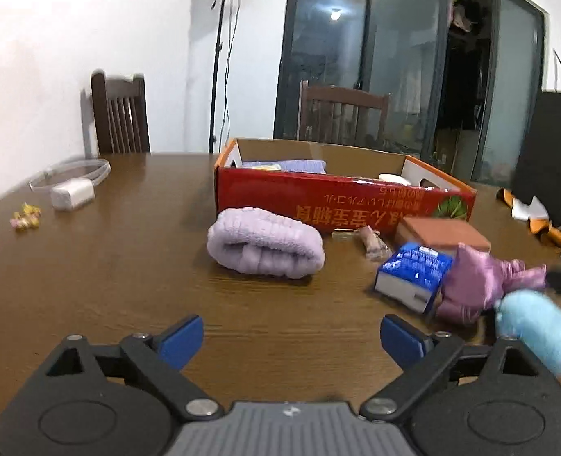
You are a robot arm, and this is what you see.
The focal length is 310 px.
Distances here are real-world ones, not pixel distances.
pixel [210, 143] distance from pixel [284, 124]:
55.9 cm
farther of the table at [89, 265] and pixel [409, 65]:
pixel [409, 65]
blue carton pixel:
[413, 273]
